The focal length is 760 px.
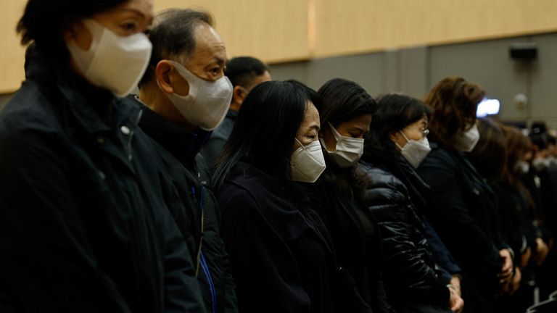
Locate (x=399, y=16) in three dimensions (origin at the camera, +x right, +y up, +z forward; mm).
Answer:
(1675, 1936, 10422)

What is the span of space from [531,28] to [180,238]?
8434mm

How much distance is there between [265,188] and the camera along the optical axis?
9.22 feet

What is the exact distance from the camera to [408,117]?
13.9ft

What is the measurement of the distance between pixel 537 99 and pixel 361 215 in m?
6.82

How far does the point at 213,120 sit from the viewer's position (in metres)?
2.46

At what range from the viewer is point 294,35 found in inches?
438

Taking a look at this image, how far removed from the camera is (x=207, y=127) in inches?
97.1

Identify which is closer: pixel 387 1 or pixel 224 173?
pixel 224 173

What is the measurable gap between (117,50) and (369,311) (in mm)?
1788

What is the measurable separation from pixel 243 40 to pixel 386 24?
2225 mm

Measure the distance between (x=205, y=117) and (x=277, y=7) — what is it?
29.5 feet

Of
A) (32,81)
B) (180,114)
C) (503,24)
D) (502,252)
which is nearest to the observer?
(32,81)

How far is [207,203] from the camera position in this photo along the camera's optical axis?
245 centimetres

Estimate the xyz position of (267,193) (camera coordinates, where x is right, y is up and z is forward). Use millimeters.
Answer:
(-42, -135, 2793)

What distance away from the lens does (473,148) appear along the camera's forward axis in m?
5.54

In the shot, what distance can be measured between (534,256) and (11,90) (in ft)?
26.7

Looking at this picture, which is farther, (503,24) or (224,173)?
(503,24)

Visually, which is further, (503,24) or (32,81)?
(503,24)

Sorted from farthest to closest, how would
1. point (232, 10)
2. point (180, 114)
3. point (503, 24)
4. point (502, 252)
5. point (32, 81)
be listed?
point (232, 10) > point (503, 24) > point (502, 252) > point (180, 114) > point (32, 81)

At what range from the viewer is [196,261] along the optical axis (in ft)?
7.37

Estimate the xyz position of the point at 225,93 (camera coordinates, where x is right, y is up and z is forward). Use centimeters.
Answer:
(-17, 21, 250)

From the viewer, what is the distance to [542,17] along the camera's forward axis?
30.9 feet
